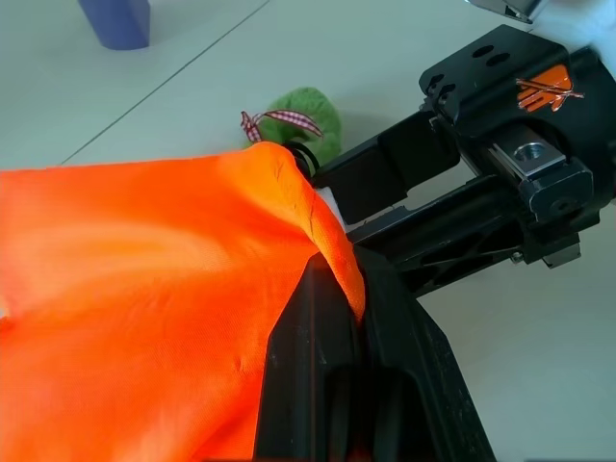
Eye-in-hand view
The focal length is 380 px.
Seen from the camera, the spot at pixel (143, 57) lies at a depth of 0.336 metres.
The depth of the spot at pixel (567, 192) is 0.091 metres.
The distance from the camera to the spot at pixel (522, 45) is 0.105 metres.
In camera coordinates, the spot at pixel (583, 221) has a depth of 0.107 metres.
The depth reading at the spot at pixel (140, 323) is 0.117 metres.
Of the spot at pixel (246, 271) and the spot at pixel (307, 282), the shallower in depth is the spot at pixel (307, 282).
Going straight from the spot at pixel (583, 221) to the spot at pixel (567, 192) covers 0.024 metres.
